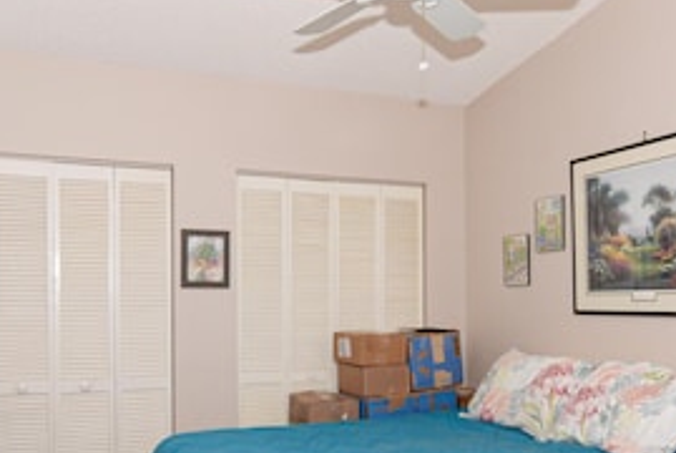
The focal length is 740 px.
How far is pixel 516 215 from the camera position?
448 cm

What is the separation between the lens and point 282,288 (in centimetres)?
450

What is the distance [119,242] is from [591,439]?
268 centimetres

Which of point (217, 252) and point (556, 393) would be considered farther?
point (217, 252)

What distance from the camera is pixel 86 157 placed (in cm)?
408

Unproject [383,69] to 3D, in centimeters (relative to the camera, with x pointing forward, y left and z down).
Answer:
(447, -27, -90)

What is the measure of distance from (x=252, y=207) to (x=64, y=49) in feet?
4.33

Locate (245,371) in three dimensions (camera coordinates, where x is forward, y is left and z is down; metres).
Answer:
(4.36, 0.56, 0.88)

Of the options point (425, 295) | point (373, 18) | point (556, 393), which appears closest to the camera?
point (556, 393)

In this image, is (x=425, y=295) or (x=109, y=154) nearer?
(x=109, y=154)

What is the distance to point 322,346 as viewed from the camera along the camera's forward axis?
457 cm

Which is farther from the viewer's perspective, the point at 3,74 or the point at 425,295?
the point at 425,295

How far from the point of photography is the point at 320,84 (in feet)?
15.1

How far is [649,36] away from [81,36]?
2800 mm

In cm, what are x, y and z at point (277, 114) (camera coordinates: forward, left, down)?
(456, 36, -65)

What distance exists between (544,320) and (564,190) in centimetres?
74

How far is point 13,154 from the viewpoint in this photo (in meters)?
3.97

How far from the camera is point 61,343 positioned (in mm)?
3979

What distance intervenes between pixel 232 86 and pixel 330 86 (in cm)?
61

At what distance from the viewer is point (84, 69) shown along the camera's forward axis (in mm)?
4143

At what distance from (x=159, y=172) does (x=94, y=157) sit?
0.37 m

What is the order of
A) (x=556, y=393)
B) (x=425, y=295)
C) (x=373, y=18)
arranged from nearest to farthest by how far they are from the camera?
(x=556, y=393), (x=373, y=18), (x=425, y=295)

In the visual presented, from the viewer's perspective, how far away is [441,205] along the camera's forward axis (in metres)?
4.97
